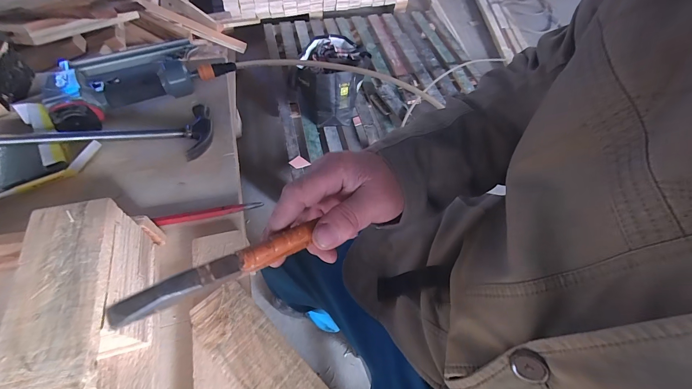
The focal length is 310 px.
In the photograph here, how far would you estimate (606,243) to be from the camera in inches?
7.08

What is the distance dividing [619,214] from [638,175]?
23mm

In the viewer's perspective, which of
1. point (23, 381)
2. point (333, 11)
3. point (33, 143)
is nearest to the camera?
point (23, 381)

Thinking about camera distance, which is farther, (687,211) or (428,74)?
(428,74)

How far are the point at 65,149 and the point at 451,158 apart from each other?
51.5 cm

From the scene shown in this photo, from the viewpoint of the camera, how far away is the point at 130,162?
45.3cm

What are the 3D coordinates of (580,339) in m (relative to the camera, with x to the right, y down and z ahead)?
(0.126, 0.078, 0.166)

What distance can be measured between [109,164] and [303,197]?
1.221 feet

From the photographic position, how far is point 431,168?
0.282m

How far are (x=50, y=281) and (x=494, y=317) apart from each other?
34.0cm

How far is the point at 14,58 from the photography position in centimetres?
49.5

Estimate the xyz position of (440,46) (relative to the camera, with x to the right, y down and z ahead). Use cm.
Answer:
(45.9, -72.1, 150.5)

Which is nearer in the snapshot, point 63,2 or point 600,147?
point 600,147

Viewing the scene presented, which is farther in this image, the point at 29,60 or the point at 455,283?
the point at 29,60

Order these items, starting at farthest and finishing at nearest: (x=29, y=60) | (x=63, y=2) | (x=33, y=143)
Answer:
(x=29, y=60) > (x=63, y=2) > (x=33, y=143)

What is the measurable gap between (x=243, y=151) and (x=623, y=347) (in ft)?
4.044

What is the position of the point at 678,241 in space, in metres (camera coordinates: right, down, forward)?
(0.164, 0.023, 0.152)

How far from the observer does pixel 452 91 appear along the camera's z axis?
141.9 cm

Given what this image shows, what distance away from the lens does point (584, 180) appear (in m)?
0.196

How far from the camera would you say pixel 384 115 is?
1.264 meters

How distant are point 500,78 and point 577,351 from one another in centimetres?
26.7

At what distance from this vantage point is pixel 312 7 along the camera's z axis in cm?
159.3

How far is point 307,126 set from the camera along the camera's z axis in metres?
1.209
